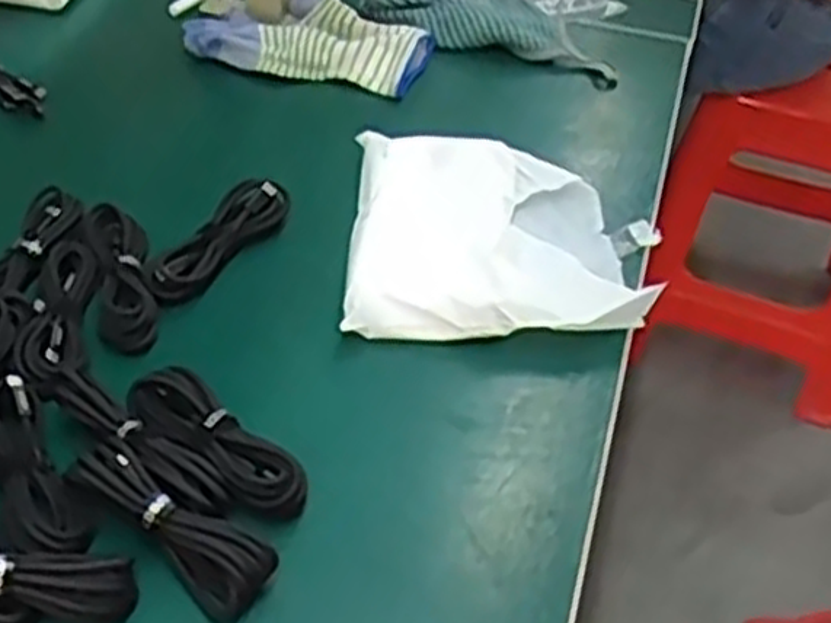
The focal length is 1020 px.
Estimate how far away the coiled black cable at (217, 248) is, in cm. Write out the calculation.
Edge pixels: (153, 294), (282, 187)
Real span: about 10.0 cm
Apparent span = sqrt((282 - 153)^2 + (294 - 187)^2) = 168 px
Distance = focal length * real span / apparent span = 1020 * 10.0 / 168 = 60.7 cm
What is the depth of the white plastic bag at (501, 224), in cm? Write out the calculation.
Edge pixels: (346, 265), (664, 285)
Real span: about 19.3 cm
Apparent span = sqrt((664 - 346)^2 + (285 - 265)^2) = 319 px
Distance = focal length * real span / apparent span = 1020 * 19.3 / 319 = 61.7 cm
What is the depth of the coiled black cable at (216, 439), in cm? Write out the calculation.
Edge pixels: (142, 377), (303, 510)
Real span: about 10.3 cm
Apparent span = sqrt((303 - 142)^2 + (510 - 377)^2) = 209 px
Distance = focal length * real span / apparent span = 1020 * 10.3 / 209 = 50.3 cm
